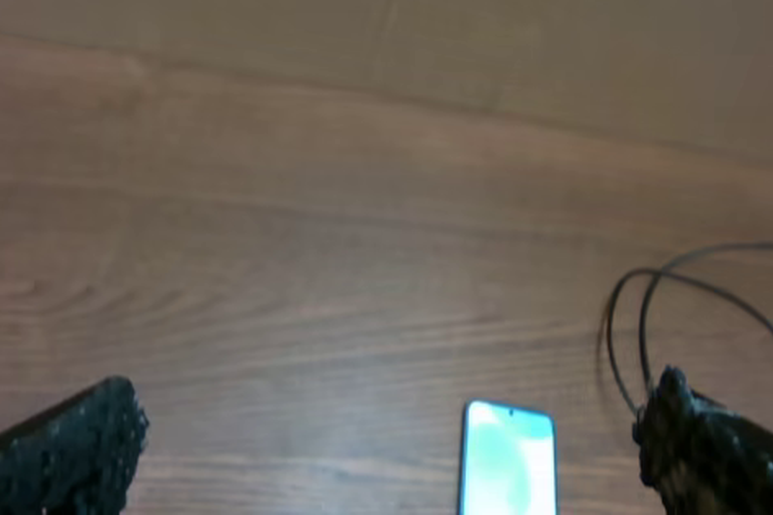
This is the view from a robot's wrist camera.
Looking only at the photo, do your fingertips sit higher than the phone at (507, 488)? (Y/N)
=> Y
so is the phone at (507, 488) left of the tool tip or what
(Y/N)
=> N
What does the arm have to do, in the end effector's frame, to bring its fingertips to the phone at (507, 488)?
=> right 7.9 centimetres; down 28.0 centimetres; forward 19.6 centimetres
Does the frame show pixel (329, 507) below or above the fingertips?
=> below
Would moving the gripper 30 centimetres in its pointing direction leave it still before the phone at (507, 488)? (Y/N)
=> N
